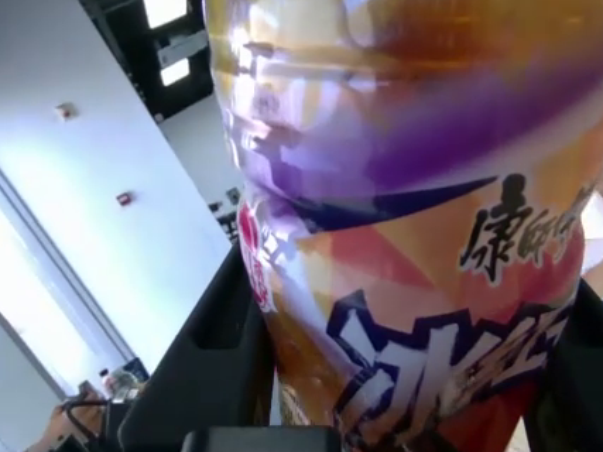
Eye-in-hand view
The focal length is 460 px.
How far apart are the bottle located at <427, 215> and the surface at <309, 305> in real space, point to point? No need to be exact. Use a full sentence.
Measured point to point, the bottle located at <427, 215> and the surface at <309, 305> are 23 millimeters apart.
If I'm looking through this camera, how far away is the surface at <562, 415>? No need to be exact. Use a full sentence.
The surface at <562, 415> lies at roughly 70 millimeters from the camera.
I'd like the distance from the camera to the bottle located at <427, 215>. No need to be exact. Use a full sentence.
Seen from the camera, the bottle located at <427, 215> lies at a depth of 59 millimeters.
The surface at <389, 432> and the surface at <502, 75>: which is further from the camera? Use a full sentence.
From the camera's viewpoint, the farther of the surface at <389, 432> and the surface at <502, 75> is the surface at <389, 432>.
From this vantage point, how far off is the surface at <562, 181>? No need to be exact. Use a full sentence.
The range from the camera to the surface at <562, 181> is 59 millimeters.
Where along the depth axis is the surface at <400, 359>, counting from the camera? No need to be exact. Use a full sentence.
Measured from the camera, the surface at <400, 359> is 69 millimeters away.
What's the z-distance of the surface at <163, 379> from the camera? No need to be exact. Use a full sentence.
The camera sees the surface at <163, 379> at a depth of 77 millimeters.
